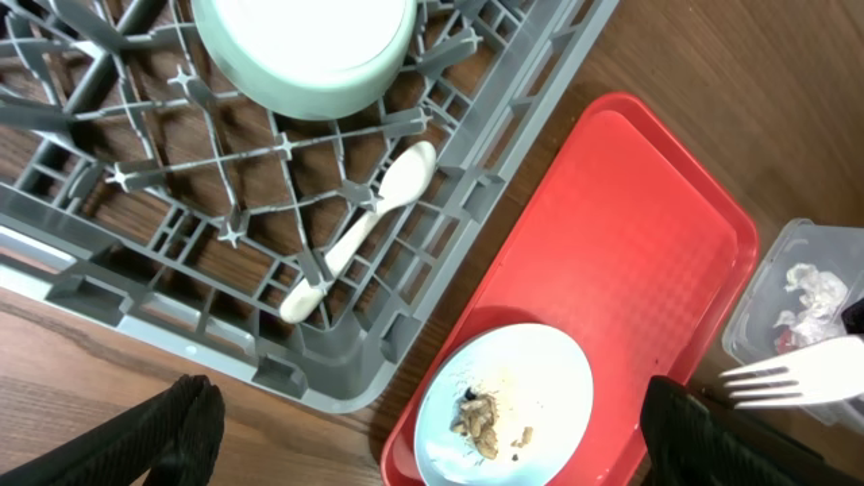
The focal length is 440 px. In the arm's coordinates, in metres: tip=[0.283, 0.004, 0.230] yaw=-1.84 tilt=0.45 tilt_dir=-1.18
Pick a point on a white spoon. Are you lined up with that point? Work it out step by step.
White spoon: pixel (407, 180)
Going straight down, the gripper lands at: (312, 231)
Error right in the image ≈ 0.061 m
Error up in the image ≈ 0.039 m
Image right, in the arm's axes = (cos(yaw), sin(yaw)) = (cos(-1.84), sin(-1.84)) = (-0.266, -0.964)
Image up, in the arm's axes = (-sin(yaw), cos(yaw)) = (0.964, -0.266)
Move = error right × image right + error up × image up = 0.061 × (-0.266, -0.964) + 0.039 × (0.964, -0.266) = (0.021, -0.069) m
Target = tip + move = (0.283, 0.004) + (0.021, -0.069) = (0.304, -0.065) m
Distance to move = √(0.021² + (-0.069)²) = 0.072 m
Lined up (within 0.02 m)? 0.072 ≥ 0.02, so no
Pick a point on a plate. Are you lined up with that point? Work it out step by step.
Plate: pixel (523, 362)
Going straight down, the gripper lands at: (312, 231)
Error right in the image ≈ 0.183 m
Error up in the image ≈ -0.130 m
Image right, in the arm's axes = (cos(yaw), sin(yaw)) = (cos(-1.84), sin(-1.84)) = (-0.266, -0.964)
Image up, in the arm's axes = (-sin(yaw), cos(yaw)) = (0.964, -0.266)
Move = error right × image right + error up × image up = 0.183 × (-0.266, -0.964) + (-0.130) × (0.964, -0.266) = (-0.174, -0.142) m
Target = tip + move = (0.283, 0.004) + (-0.174, -0.142) = (0.109, -0.138) m
Distance to move = √((-0.174)² + (-0.142)²) = 0.225 m
Lined up (within 0.02 m)? 0.225 ≥ 0.02, so no
